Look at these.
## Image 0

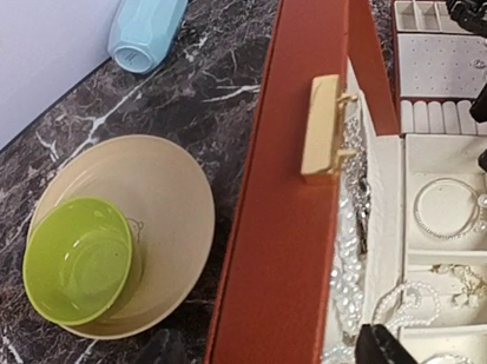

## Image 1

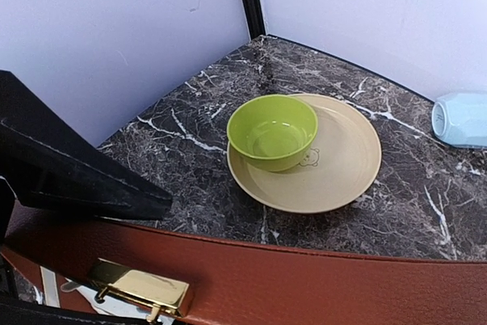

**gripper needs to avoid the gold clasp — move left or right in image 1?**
Right.

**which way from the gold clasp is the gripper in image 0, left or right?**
Left.

